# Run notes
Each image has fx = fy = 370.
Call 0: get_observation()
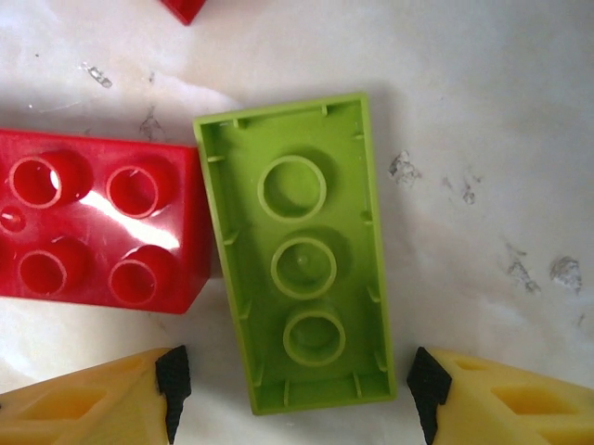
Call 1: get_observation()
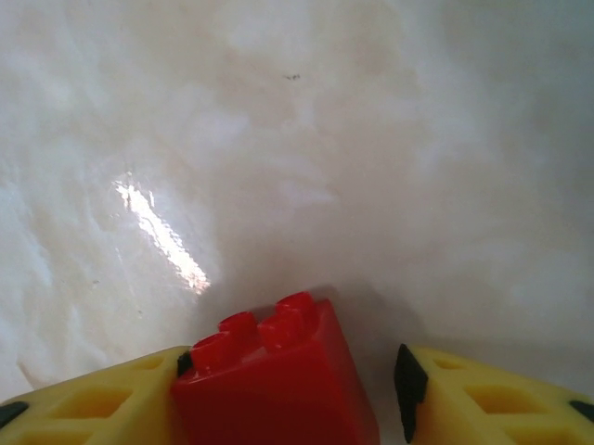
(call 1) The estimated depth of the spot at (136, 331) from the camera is 11 cm.
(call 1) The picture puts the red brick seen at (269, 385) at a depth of 7 cm.
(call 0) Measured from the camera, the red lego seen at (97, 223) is 7 cm away.
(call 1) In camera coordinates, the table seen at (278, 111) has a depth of 10 cm.
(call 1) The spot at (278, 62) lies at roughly 10 cm from the camera.
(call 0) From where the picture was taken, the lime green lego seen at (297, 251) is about 8 cm away.
